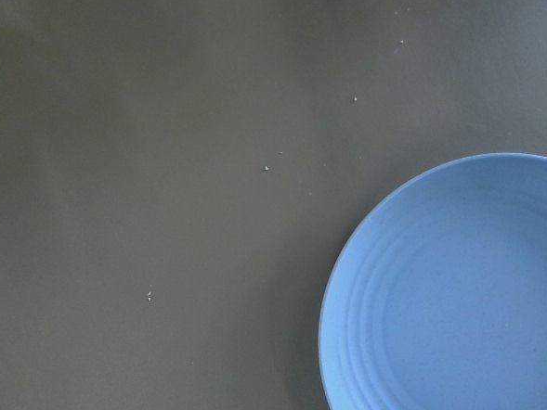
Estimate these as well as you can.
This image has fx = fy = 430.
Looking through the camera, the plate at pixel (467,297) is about 28.3 cm away.
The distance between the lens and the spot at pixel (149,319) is 28.2 cm.
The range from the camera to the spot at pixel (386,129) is 28.4 cm.
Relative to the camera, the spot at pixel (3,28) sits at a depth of 28.0 cm.
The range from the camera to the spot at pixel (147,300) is 28.2 cm.
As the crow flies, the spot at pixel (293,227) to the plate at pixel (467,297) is 12.4 cm.
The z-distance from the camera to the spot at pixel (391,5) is 28.4 cm.
